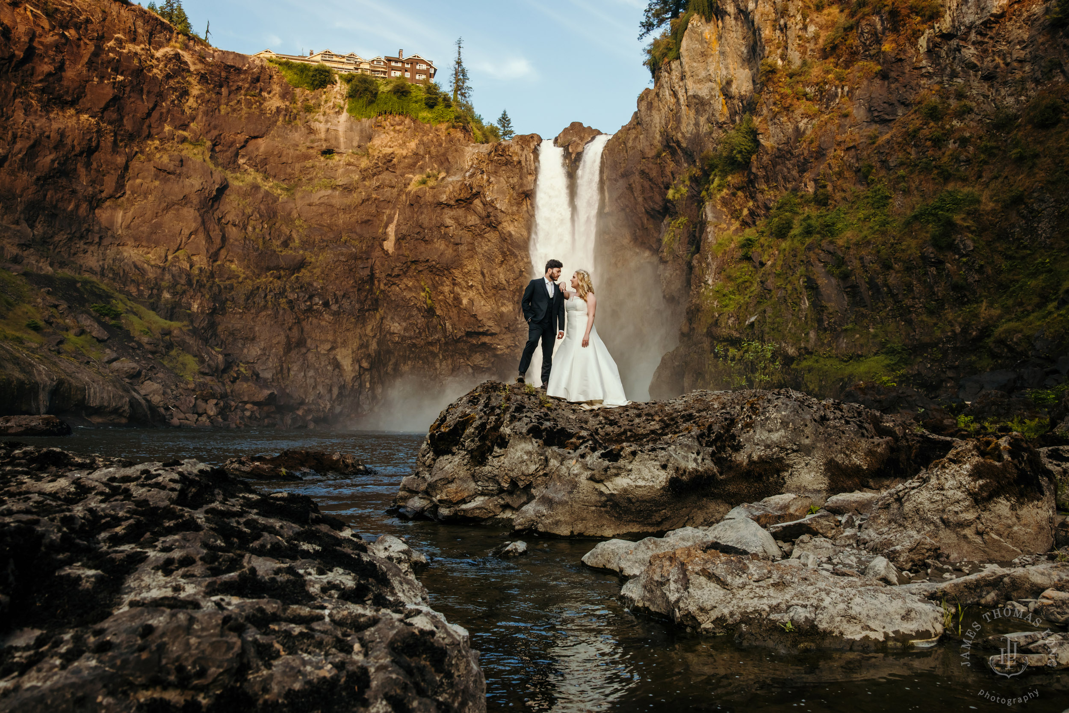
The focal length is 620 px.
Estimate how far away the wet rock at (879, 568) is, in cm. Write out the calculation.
Edges: (864, 573), (898, 583)
True size ≈ 33.0 cm
Size in pixels = sqrt((898 - 864)^2 + (583 - 573)^2) = 35 px
Distance from the camera = focal length * true size / size in pixels = 620 * 33.0 / 35 = 584.6 cm
